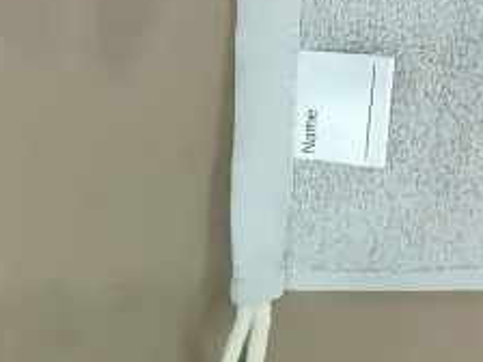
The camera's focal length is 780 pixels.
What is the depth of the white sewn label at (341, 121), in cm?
22.6
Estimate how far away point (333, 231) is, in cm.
22.9
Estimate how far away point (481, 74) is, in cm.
21.2
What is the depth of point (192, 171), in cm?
22.2
